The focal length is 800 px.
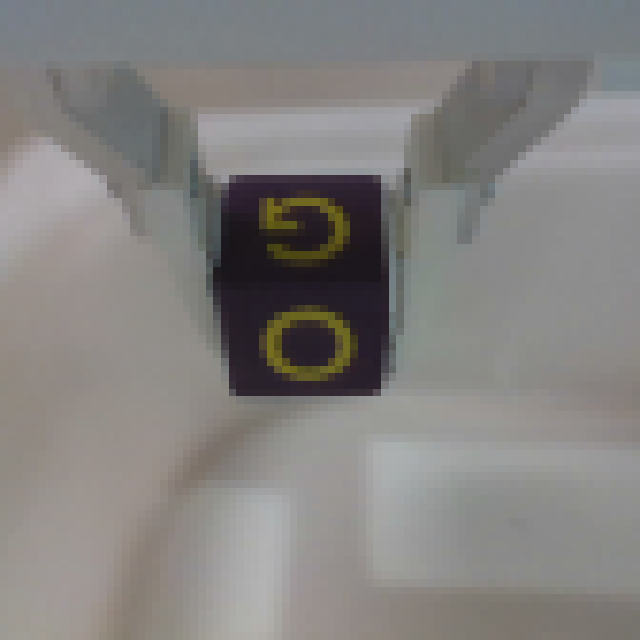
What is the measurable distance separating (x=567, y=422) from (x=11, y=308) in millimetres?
172

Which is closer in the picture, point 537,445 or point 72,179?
point 72,179

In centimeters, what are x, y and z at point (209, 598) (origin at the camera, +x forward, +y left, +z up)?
(23.2, 3.4, -8.0)

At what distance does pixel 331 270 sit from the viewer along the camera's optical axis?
16.5cm

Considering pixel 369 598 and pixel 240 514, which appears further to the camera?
pixel 240 514

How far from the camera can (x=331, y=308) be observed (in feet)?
0.551

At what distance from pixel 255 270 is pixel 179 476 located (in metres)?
0.108

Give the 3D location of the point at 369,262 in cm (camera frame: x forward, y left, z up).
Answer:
(16.6, -0.9, 1.2)

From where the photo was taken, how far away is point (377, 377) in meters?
0.184

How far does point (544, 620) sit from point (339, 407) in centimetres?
9.4

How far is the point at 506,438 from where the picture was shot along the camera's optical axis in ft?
0.851

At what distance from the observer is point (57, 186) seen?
226 mm

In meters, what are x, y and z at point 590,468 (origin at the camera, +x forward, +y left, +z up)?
(0.249, -0.081, -0.046)

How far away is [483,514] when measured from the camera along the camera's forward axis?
0.791 feet

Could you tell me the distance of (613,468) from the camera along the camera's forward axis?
0.248 m

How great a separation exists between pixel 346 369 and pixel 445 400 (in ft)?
0.321

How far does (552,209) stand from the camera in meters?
0.238

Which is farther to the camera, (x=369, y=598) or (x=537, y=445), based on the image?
(x=537, y=445)

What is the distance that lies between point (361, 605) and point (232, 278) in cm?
11.1

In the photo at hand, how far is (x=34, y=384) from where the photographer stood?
219 millimetres

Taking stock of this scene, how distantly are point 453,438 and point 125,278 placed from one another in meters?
0.115
